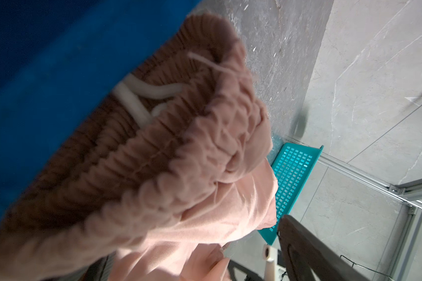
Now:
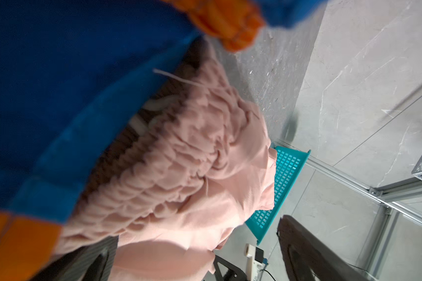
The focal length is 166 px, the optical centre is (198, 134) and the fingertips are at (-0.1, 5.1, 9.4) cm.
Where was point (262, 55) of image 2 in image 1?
[268, 29]
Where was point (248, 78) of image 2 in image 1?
[252, 57]
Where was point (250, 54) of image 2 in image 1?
[252, 23]
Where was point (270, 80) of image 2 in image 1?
[277, 63]
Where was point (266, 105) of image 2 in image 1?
[274, 94]
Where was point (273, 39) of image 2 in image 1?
[280, 8]
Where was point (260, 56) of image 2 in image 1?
[265, 30]
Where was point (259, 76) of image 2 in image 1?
[265, 57]
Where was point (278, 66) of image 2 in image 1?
[287, 47]
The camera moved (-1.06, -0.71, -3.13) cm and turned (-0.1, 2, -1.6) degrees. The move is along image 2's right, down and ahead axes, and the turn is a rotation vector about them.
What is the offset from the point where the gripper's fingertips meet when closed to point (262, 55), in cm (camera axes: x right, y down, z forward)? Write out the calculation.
In image 1: (268, 29)
Lens distortion: small
Without the rotation = (268, 29) rotated by (0.1, -2, 1.6) degrees = (264, 32)
Parallax in y = 32 - 55 = -23 px
Pixels from centre = 32 - 134 = -102 px
Depth = (focal length * move down - pixels from centre * move ahead) / parallax = (166 * (-0.71) - (-102) * (-3.13)) / (-23) = (-117.86 - 319.26) / (-23) = -437.12 / (-23) = 19.0 cm
Right of the camera ≈ 7.3 cm
Down from the camera ≈ -8.4 cm
Offset = (right, down, depth) - fingertips = (7.3, -8.4, 19.0) - (-0.1, 5.1, 9.4) = (7.4, -13.5, 9.6) cm
Between the fingers? no
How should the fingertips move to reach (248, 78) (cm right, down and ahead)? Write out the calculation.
In image 1: (252, 57)
Lens distortion: small
Without the rotation = (252, 57) rotated by (0.1, -2, 1.6) degrees = (248, 59)
Parallax in y = 59 - 78 = -19 px
Pixels from centre = 59 - 134 = -75 px
Depth = (focal length * move down - pixels from centre * move ahead) / parallax = (166 * (-0.71) - (-75) * (-3.13)) / (-19) = (-117.86 - 234.75) / (-19) = -352.61 / (-19) = 18.6 cm
Right of the camera ≈ 5.6 cm
Down from the camera ≈ -5.9 cm
Offset = (right, down, depth) - fingertips = (5.6, -5.9, 18.6) - (-0.1, 5.1, 9.4) = (5.7, -11.0, 9.2) cm
Between the fingers? no
